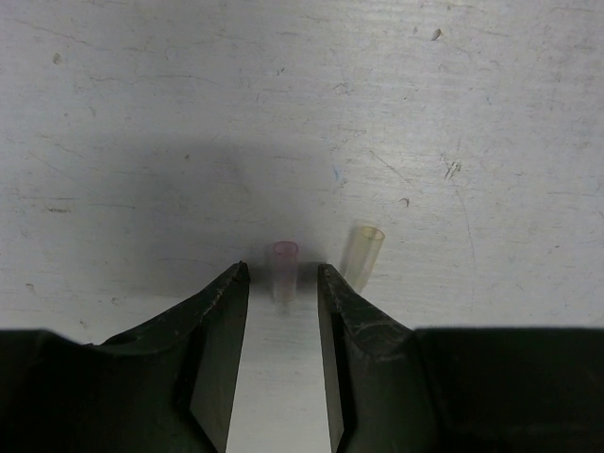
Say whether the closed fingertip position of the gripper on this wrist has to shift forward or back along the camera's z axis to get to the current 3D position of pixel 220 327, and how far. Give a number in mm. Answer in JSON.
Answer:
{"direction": "back", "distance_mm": 45}

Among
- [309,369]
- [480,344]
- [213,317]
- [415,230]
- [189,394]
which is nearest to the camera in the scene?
[480,344]

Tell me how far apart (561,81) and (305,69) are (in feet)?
0.27

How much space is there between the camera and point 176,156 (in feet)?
0.42

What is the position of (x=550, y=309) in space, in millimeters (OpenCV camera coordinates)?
(115, 36, 165)

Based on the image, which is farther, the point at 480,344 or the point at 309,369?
the point at 309,369

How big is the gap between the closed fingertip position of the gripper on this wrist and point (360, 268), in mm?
32

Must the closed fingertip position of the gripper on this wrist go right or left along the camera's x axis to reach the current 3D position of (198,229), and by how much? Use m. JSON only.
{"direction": "left", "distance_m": 0.031}

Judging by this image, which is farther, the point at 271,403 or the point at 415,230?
the point at 271,403

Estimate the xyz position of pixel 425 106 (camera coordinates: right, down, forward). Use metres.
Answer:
(0.043, -0.041, 0.121)

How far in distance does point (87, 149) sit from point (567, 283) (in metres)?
0.20

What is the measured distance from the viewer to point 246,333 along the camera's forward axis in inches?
6.58

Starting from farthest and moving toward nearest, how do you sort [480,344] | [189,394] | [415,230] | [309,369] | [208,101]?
1. [309,369]
2. [415,230]
3. [208,101]
4. [189,394]
5. [480,344]

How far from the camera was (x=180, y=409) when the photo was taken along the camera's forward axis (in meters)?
0.07

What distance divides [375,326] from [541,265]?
0.11 meters

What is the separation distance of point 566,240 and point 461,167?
59 mm

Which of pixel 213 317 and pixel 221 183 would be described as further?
pixel 221 183

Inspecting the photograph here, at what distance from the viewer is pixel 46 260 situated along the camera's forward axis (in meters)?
0.15

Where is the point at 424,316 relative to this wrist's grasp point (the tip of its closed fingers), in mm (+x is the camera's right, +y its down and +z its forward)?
(63, 22, 16)

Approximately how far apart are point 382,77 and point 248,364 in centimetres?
13.7

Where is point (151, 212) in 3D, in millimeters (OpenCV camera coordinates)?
(-53, -6, 137)

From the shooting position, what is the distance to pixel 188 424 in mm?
76

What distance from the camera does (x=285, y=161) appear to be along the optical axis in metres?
0.13

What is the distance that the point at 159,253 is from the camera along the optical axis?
14.5 cm

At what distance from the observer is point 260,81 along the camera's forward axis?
0.381ft

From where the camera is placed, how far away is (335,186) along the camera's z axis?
13.4 cm

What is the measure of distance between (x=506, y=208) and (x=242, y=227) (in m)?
0.10
